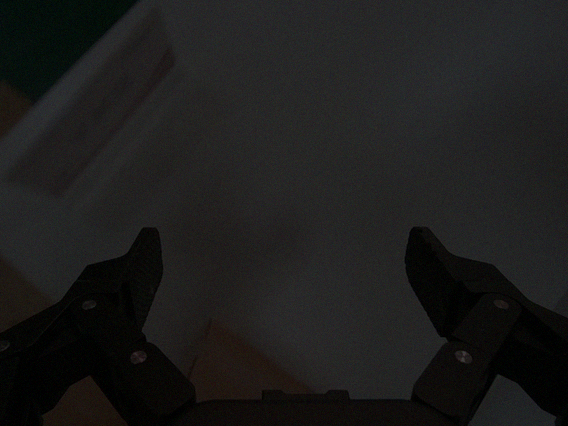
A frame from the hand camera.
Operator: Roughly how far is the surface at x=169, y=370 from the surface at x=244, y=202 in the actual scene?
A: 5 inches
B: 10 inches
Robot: B
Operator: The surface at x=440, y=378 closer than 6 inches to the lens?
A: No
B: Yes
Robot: B
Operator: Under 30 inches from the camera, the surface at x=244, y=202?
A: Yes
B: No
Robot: A
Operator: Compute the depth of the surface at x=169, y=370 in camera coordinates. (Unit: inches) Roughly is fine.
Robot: 3 inches
